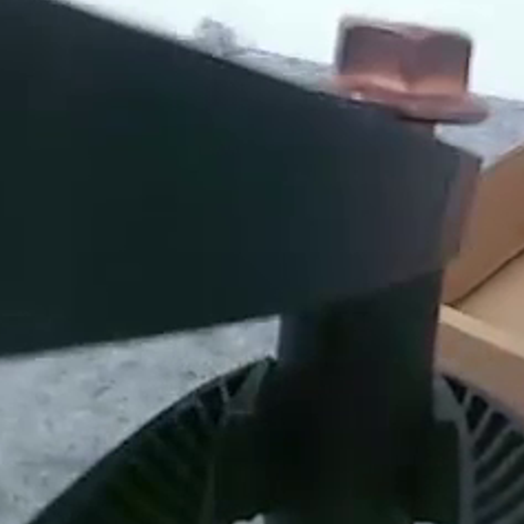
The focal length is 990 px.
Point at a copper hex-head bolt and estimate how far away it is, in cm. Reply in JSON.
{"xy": [405, 69], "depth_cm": 10.8}
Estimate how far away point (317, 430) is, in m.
0.115
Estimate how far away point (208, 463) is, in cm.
10.2
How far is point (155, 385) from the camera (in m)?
0.274
